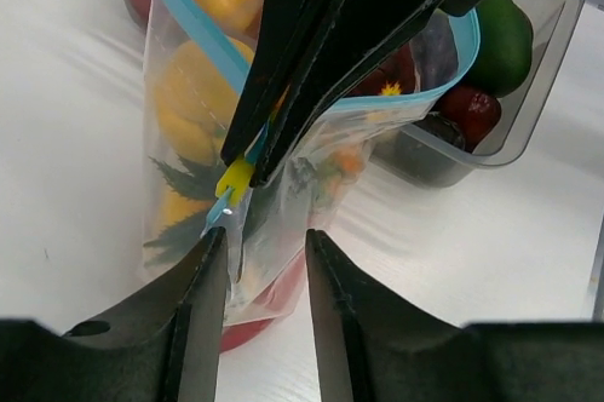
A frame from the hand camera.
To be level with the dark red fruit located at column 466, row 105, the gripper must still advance 24.1 centimeters.
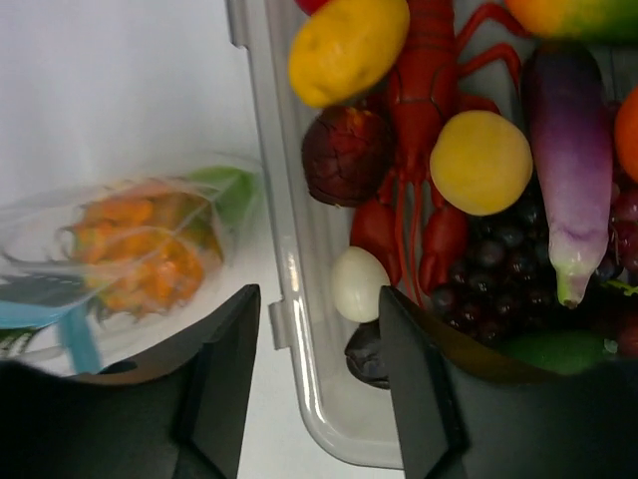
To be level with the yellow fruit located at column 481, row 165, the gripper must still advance 10.6 centimeters.
